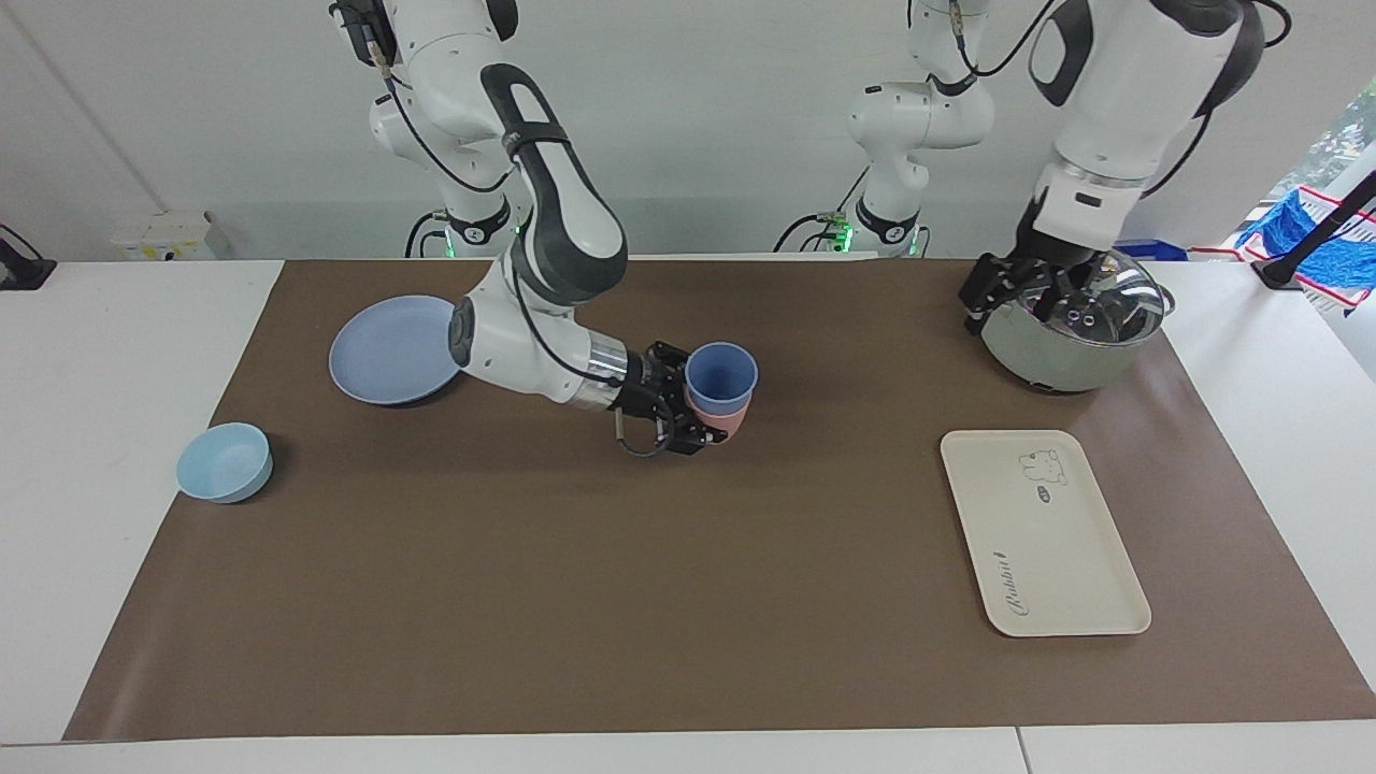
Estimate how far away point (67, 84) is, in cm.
154.5
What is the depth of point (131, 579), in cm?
87.0
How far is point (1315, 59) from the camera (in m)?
1.65
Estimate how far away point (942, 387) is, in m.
1.08
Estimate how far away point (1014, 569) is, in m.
0.90
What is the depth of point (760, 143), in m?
1.77
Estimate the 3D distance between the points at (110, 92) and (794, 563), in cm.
191.0
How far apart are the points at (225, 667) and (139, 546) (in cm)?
23.4
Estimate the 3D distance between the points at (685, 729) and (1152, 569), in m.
0.68
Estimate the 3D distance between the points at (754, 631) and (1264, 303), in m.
1.15
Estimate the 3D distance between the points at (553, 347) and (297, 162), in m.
1.51
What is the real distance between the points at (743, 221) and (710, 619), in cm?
140.0
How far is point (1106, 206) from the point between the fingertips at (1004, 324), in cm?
20.9
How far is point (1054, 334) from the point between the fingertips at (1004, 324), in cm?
31.3
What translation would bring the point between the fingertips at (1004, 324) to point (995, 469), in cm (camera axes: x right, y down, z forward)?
10.1, 19.4, 23.7
